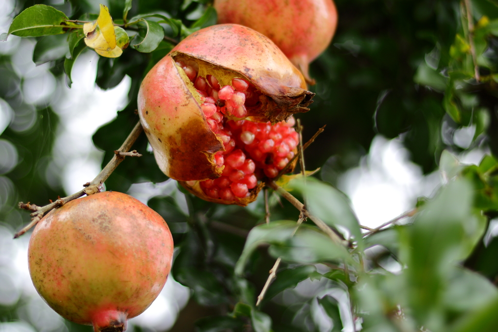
Is the green leaf located at (437, 246) more than 1.2 cm in width?
=> Yes
How wide should I open the fingers to get around the whole pomegranate located at (223, 112)?
=> Roughly 9.6 cm
Report the depth value at the green leaf located at (437, 246).
=> Roughly 19.6 cm
